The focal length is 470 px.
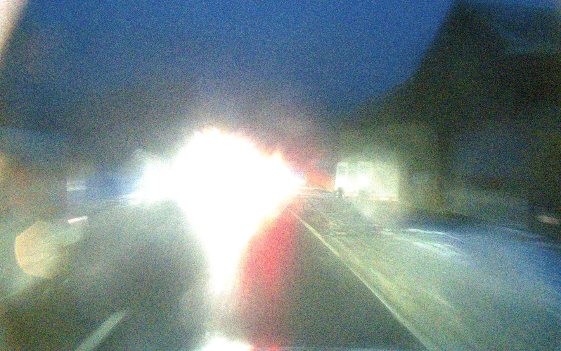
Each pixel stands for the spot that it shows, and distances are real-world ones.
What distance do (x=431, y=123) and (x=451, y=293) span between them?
62.3 feet

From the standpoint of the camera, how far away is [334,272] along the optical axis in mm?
7487

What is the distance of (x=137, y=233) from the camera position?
9.04m

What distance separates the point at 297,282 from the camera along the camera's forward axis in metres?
6.69

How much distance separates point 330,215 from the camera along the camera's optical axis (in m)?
17.3

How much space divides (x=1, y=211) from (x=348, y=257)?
584 cm

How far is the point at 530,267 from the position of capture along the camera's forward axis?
706 cm

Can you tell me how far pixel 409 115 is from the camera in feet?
86.9

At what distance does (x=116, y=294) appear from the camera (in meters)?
6.04

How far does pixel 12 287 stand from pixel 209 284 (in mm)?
2742

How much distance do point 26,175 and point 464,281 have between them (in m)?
5.54

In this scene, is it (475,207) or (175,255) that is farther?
(475,207)

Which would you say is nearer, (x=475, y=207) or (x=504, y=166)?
(x=504, y=166)

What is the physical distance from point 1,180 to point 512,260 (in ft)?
25.0

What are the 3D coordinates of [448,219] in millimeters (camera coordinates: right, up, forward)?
(6430, -1767, 18582)

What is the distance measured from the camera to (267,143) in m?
53.1

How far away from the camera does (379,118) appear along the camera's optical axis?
3062cm

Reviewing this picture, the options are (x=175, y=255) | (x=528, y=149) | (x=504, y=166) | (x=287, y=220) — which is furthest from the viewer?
(x=504, y=166)

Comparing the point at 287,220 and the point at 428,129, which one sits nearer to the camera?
the point at 287,220

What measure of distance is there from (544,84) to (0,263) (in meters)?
16.4

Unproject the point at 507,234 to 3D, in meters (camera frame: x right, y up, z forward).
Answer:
(5.67, -1.51, 12.03)

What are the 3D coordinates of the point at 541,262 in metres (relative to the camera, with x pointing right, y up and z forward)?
(4.31, -1.43, 7.93)

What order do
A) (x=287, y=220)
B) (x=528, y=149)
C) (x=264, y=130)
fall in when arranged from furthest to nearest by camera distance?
(x=264, y=130)
(x=528, y=149)
(x=287, y=220)
